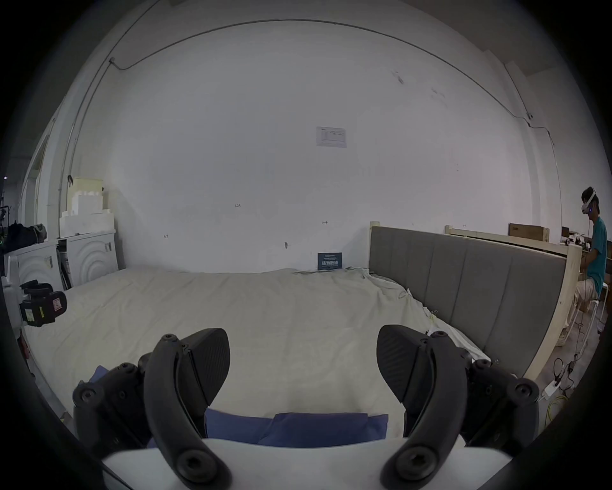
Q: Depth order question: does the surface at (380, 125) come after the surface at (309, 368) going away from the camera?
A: Yes
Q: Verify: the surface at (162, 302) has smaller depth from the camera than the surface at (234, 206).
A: Yes
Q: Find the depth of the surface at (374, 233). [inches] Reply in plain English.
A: It's about 44.1 inches away.
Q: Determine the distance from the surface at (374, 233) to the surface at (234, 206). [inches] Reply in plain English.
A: That's roughly 38.1 inches.
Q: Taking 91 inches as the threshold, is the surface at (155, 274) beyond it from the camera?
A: No
